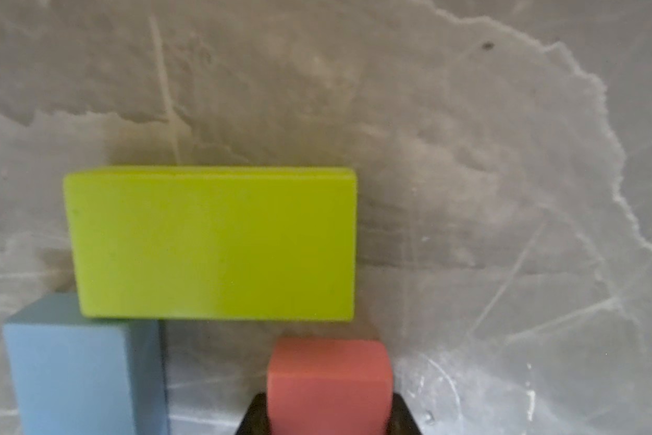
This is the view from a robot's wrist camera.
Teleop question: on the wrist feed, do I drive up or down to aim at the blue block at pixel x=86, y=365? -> up
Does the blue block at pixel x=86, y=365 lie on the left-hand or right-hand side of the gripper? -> left
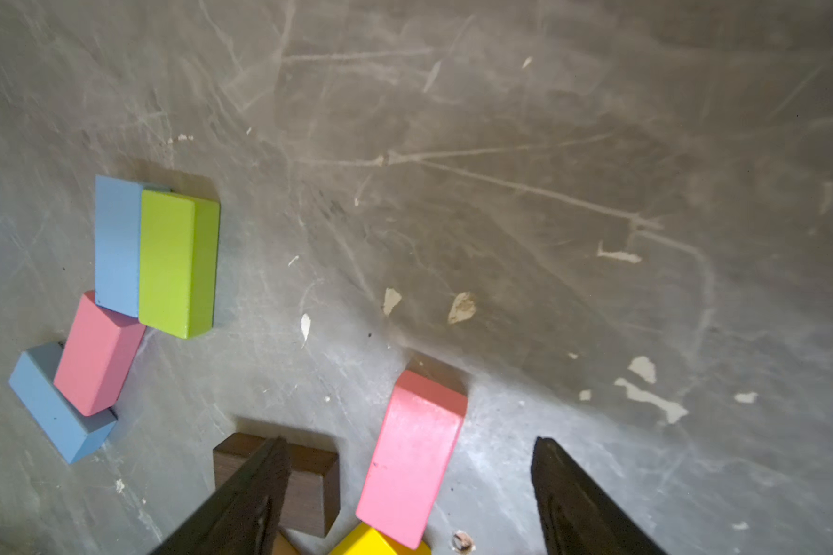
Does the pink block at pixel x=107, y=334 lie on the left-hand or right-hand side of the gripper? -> left
